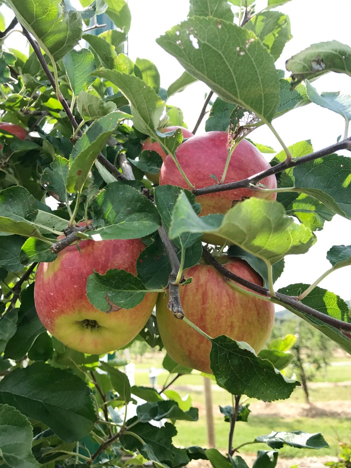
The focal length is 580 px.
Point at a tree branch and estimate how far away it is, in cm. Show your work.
Pixel: (66, 104)
Endpoints: (21, 24), (116, 178)
Size in pixels = sqrt((116 - 21)^2 + (178 - 24)^2) = 181 px
True size ≈ 13.2 cm
Depth = focal length * true size / size in pixels = 580 * 13.2 / 181 = 42.3 cm
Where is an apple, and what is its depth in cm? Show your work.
Pixel: (75, 302)
Endpoints: (88, 353), (89, 239)
Size in pixels = sqrt((89 - 88)^2 + (353 - 239)^2) = 114 px
True size ≈ 8.3 cm
Depth = focal length * true size / size in pixels = 580 * 8.3 / 114 = 42.2 cm
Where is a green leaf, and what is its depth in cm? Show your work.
Pixel: (248, 227)
Endpoints: (173, 215), (314, 240)
Size in pixels = sqrt((314 - 173)^2 + (240 - 215)^2) = 143 px
True size ≈ 7.3 cm
Depth = focal length * true size / size in pixels = 580 * 7.3 / 143 = 29.6 cm
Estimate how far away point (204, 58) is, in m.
0.34
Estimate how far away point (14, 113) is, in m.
0.60
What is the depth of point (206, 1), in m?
0.43
